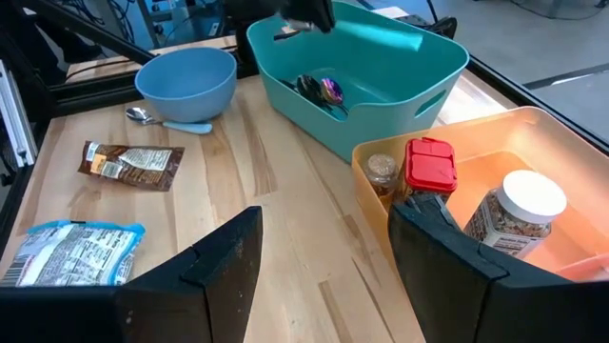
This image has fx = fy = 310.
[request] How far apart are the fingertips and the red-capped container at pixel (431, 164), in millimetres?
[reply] 225
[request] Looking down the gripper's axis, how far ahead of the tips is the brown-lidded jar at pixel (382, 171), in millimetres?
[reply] 214
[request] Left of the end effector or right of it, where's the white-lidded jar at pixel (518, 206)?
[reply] right
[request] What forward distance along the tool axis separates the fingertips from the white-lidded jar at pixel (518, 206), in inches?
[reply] 4.6
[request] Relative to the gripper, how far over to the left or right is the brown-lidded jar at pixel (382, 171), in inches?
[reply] right: 2.9
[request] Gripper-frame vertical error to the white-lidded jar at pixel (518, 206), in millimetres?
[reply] down: 54
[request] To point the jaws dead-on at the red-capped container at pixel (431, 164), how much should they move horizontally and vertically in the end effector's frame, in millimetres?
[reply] right: 114, down: 46
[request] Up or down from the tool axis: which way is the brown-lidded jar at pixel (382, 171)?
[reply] down
